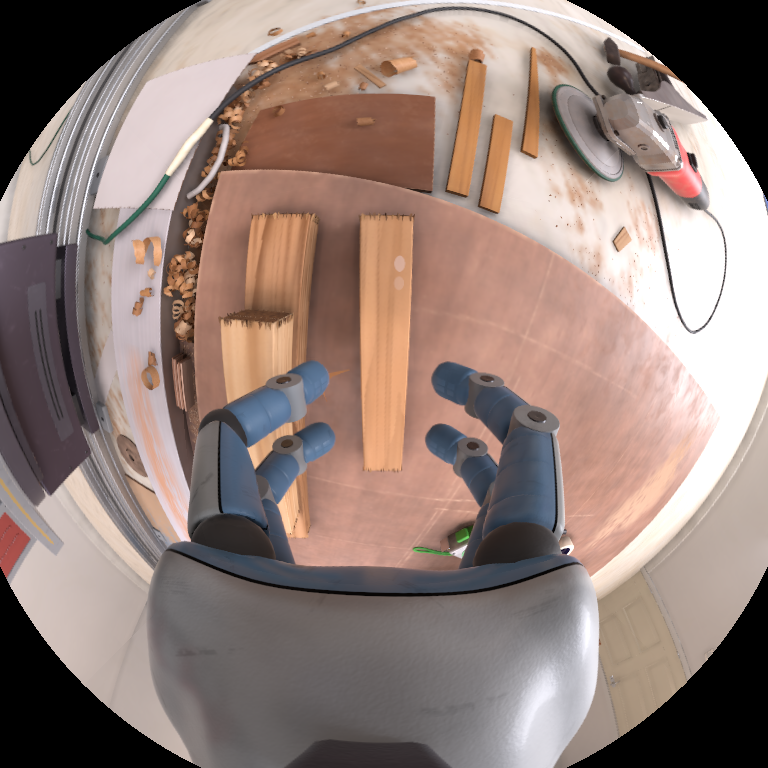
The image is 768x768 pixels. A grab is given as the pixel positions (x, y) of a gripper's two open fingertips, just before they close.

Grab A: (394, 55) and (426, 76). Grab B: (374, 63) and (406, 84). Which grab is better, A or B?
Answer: A

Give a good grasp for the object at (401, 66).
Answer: [[377, 82], [432, 61]]

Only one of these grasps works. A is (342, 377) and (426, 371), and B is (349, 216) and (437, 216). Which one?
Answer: A

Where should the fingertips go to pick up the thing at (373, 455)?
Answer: [[349, 355], [419, 356]]

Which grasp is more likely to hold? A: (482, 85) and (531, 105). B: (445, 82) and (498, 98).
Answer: B

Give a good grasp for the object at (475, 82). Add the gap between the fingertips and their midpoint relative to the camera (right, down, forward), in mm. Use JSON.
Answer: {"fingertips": [[451, 95], [490, 110]], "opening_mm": 40, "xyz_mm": [81, -261, 122]}

